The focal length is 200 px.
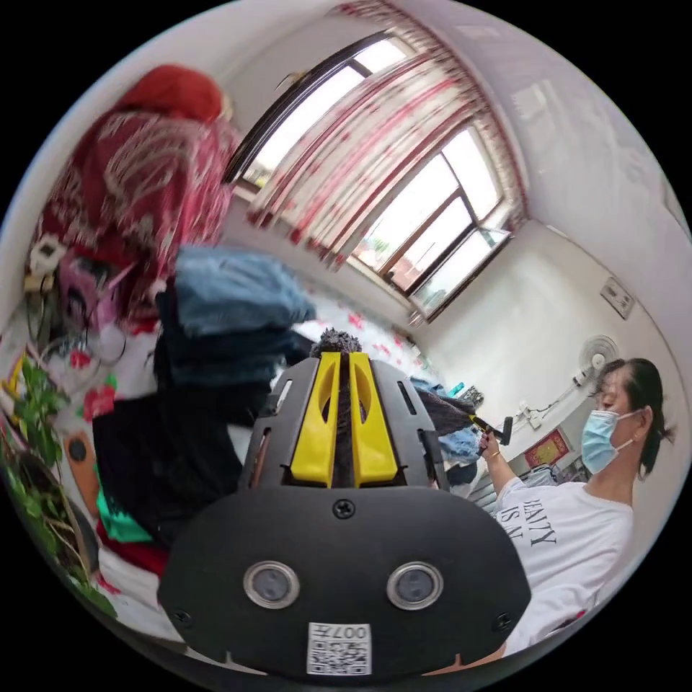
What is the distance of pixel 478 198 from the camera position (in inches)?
63.22

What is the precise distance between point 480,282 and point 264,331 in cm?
250.1

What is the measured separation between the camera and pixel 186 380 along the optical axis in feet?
1.19

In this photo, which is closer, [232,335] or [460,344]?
[232,335]

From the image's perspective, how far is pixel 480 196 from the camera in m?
1.58

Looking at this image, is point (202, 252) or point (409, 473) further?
point (202, 252)

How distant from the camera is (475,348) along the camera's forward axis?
2016 millimetres

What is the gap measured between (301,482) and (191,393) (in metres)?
0.44

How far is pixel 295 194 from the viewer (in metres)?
1.05

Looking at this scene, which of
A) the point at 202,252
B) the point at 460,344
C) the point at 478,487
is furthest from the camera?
the point at 460,344

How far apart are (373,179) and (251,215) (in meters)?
0.87

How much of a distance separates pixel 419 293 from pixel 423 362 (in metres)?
0.82

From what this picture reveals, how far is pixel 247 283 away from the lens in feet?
1.24

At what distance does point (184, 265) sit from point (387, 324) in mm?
2120

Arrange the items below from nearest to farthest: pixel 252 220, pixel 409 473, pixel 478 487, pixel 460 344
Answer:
pixel 409 473
pixel 252 220
pixel 478 487
pixel 460 344

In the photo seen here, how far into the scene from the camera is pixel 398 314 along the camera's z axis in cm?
222.9

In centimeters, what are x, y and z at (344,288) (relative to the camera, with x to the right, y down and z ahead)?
(-2.0, -57.1, 178.1)

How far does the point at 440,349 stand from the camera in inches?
91.59

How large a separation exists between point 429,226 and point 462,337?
1296 millimetres

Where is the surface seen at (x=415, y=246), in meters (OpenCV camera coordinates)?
(0.743, -1.147, 1.962)

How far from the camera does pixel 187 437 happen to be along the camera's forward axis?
0.948 ft

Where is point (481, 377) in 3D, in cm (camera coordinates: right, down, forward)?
(145.5, 27.5, 191.4)

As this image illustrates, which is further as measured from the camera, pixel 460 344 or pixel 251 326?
pixel 460 344
